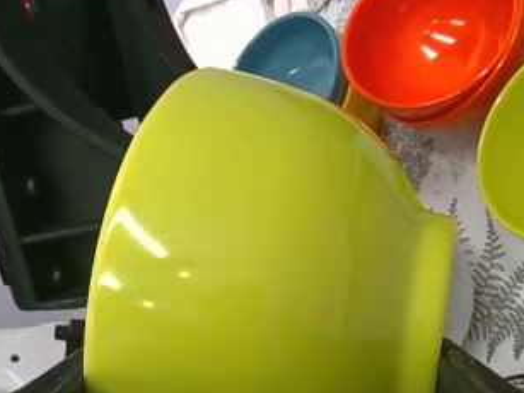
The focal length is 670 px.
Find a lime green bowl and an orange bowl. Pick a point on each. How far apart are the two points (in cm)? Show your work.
Lime green bowl: at (248, 311), depth ≈ 11.2 cm
Orange bowl: at (437, 28), depth ≈ 42.8 cm
Gap in the image plane ≈ 19.2 cm
Depth gap = 42.8 - 11.2 = 31.6 cm
Distance = √(gap in the image plane² + depth gap²) = √(19.2² + 31.6²) = 37.0 cm
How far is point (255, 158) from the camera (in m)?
0.121
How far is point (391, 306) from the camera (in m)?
0.124
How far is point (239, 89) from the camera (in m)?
0.134
